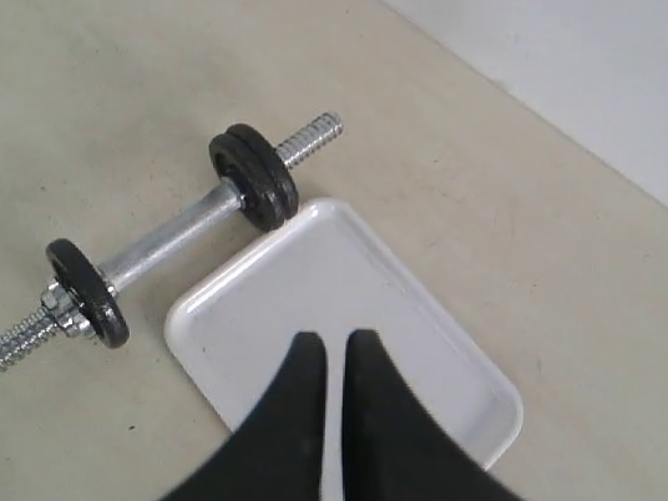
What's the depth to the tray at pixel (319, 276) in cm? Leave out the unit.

54.9

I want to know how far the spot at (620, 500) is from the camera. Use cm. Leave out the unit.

51.0

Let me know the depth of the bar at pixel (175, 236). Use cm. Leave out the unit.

49.5

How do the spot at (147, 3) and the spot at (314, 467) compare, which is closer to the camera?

spot at (314, 467)

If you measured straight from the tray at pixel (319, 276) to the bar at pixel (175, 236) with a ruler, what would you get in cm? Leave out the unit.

13.1

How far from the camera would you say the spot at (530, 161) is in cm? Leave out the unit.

61.4

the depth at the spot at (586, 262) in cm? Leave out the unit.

58.2

